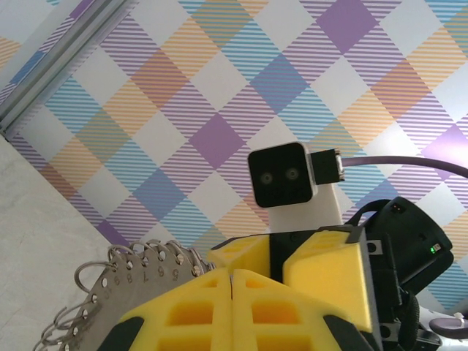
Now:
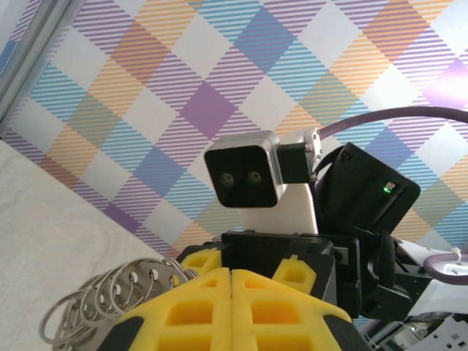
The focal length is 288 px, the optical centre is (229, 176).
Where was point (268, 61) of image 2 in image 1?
[280, 103]
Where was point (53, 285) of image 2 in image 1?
[35, 298]
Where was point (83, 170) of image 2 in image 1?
[83, 183]
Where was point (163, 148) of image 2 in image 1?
[167, 172]
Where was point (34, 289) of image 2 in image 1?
[16, 300]
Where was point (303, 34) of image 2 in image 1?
[316, 82]
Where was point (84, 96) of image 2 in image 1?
[98, 112]
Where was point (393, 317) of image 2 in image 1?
moved
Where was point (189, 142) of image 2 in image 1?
[194, 169]
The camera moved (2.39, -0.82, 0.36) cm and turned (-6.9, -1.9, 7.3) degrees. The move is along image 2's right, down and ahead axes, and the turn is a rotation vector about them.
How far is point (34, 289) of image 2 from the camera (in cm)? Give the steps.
Same point in image 1: (16, 300)
Lens distortion: small
With the camera's turn undone = (16, 300) rotated by (6.9, 1.9, -7.3) degrees = (54, 282)
Shift in x = 54 - 34 = 20 px
Pixels from centre = 54 - 229 = -175 px
Depth = (focal length × move right - pixels from centre × move ahead) / shift = (288 × 2.39 - (-175) × 0.36) / 20 = (688.32 - (-63)) / 20 = 751.32 / 20 = 37.6 cm
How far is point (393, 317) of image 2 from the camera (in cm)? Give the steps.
Same point in image 1: it moved, so can't triangulate
Estimated depth ≈ 24.4 cm
